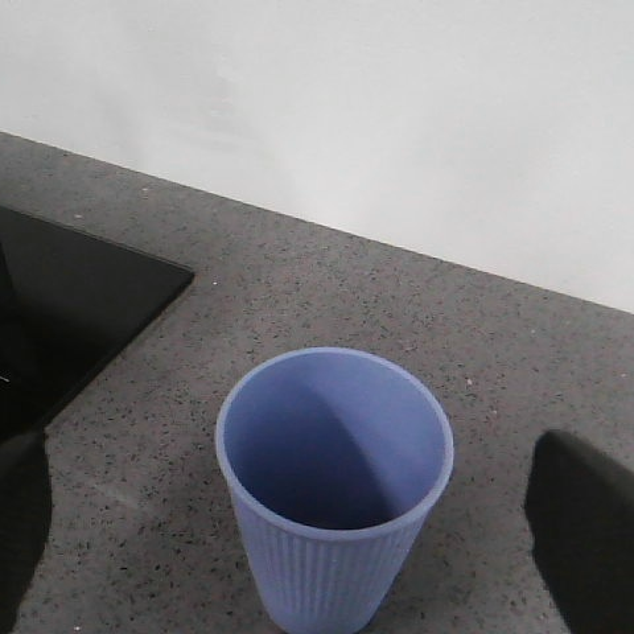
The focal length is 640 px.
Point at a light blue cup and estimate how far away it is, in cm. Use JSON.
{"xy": [336, 449], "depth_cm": 28.6}
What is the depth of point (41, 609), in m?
0.287
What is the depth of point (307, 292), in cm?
45.9
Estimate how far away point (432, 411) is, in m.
0.239
